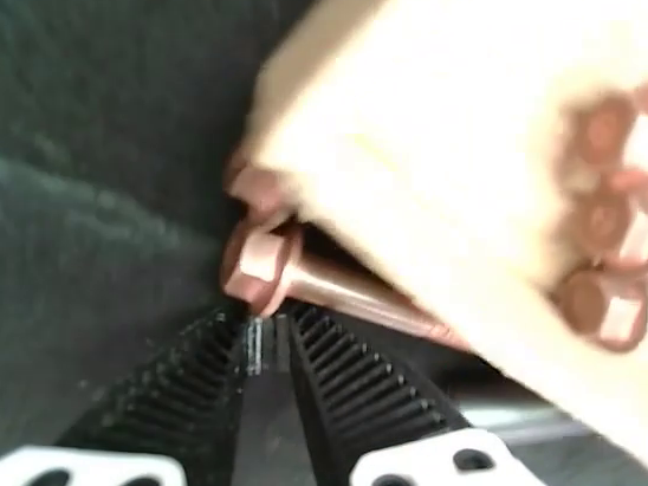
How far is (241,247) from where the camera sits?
0.364ft

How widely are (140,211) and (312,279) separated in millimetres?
40

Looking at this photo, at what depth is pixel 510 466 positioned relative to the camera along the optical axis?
0.256ft

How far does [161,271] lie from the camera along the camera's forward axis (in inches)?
4.79

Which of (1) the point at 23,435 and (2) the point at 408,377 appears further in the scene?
(1) the point at 23,435

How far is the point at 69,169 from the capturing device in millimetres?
110

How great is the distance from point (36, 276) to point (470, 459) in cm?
9.4

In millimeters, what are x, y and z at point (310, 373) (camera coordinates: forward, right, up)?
(100, -2, -24)

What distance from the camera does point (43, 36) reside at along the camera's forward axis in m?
0.100

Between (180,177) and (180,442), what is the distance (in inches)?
2.10

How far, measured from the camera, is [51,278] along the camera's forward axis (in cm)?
11.8

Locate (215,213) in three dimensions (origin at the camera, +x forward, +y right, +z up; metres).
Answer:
(0.118, -0.024, 0.007)

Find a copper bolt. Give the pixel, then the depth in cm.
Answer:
(261, 266), 11.1 cm

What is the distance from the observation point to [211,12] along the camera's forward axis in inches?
3.99

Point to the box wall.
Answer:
(432,144)

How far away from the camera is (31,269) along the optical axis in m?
0.116
